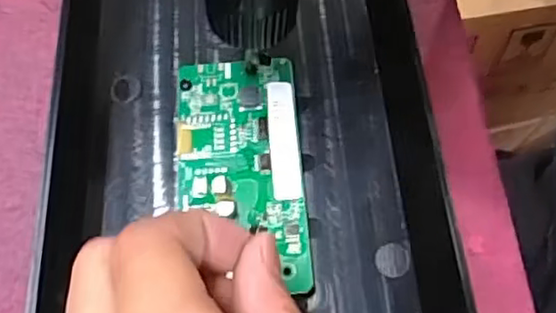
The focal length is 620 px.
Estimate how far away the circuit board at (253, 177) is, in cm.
24.1
